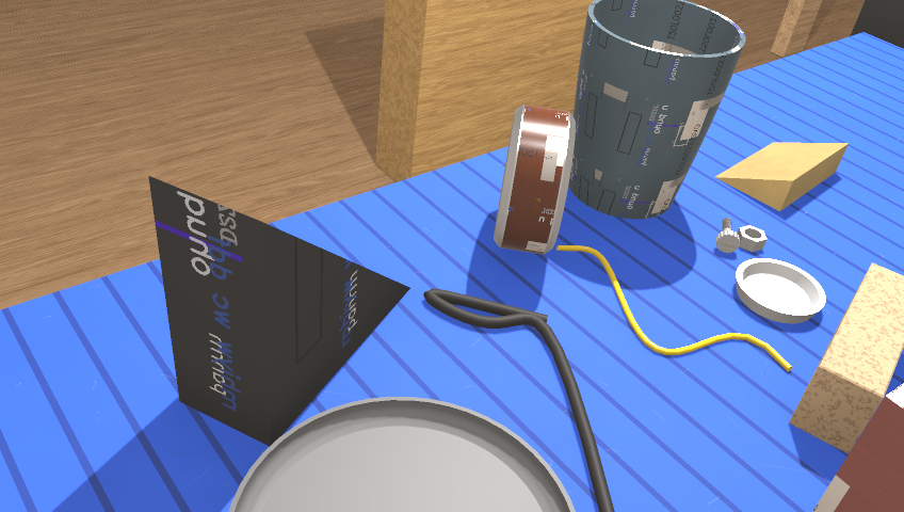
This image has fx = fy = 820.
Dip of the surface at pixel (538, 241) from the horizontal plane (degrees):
68
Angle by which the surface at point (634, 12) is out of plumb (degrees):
2
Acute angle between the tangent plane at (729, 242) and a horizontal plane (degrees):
90
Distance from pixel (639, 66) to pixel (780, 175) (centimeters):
17
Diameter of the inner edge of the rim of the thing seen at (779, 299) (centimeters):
4
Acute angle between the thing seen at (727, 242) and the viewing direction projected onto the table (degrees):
8
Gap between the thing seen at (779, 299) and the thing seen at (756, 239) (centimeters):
2
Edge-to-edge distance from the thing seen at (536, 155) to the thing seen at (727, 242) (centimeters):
10
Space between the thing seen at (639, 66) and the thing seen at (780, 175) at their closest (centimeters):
4
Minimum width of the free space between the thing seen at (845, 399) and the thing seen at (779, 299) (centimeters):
1
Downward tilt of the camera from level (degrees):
38
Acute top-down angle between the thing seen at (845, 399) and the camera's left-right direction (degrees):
54
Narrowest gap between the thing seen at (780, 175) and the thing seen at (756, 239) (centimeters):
5
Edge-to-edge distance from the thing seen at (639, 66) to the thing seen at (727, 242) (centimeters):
3
